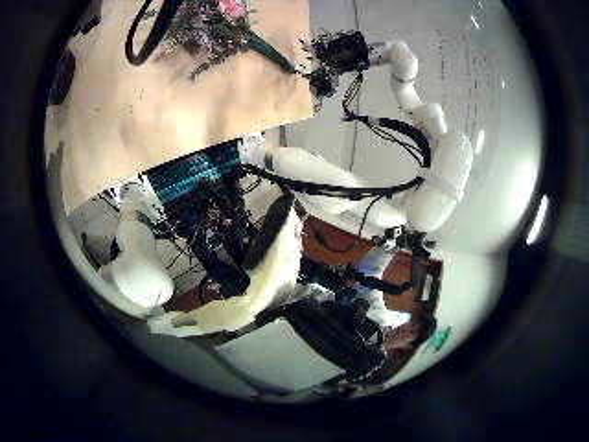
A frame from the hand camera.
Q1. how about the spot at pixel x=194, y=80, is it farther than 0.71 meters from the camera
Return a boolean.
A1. false

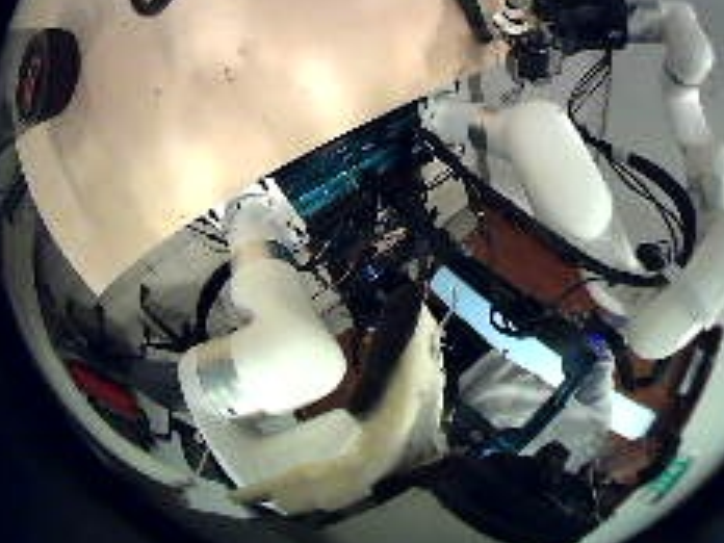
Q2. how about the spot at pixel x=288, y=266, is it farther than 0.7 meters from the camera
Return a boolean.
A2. false

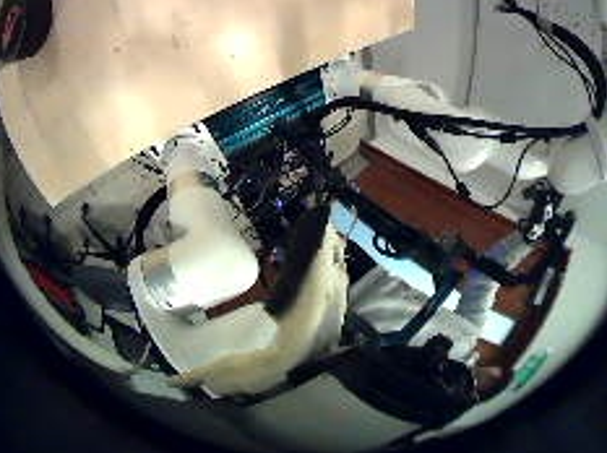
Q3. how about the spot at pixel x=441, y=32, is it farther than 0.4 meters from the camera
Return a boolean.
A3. true

